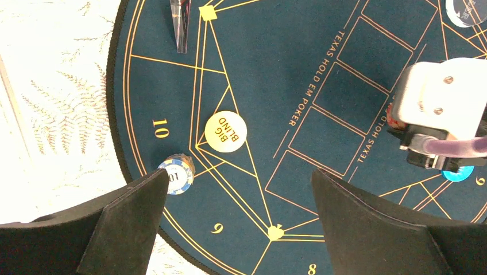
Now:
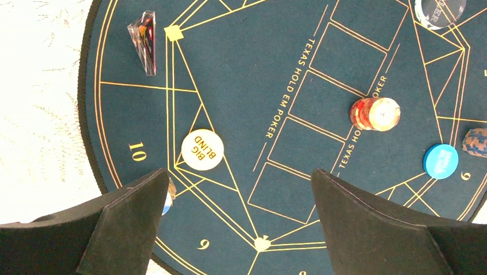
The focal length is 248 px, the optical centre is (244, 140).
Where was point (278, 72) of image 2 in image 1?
[306, 61]
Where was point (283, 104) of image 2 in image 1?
[309, 93]
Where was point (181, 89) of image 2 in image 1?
[210, 69]
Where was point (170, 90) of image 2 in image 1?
[199, 69]
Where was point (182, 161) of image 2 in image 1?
[205, 141]
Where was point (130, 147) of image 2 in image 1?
[154, 123]
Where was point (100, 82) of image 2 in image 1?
[131, 55]
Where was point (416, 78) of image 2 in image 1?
hidden
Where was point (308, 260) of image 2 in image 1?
[319, 253]
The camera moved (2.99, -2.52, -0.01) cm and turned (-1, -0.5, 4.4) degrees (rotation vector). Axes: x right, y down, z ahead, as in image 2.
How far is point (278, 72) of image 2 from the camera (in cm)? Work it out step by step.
In image 1: (306, 61)
Lens distortion: small
Corrected for the turn = (306, 61) rotated by (1, 0.5, -4.4) degrees = (302, 51)
Parallax in x = 302 - 278 = 24 px
Pixels from centre = 302 - 244 = 58 px
Depth = (focal length × move right - pixels from centre × move ahead) / parallax = (248 × 2.99 - 58 × (-0.01)) / 24 = (741.52 - (-0.58)) / 24 = 742.1 / 24 = 30.9 cm
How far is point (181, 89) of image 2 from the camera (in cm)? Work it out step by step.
In image 1: (210, 69)
Lens distortion: small
Corrected for the turn = (210, 69) rotated by (1, 0.5, -4.4) degrees = (207, 67)
Parallax in x = 207 - 181 = 26 px
Pixels from centre = 207 - 244 = -37 px
Depth = (focal length × move right - pixels from centre × move ahead) / parallax = (248 × 2.99 - (-37) × (-0.01)) / 26 = (741.52 - 0.37) / 26 = 741.15 / 26 = 28.5 cm
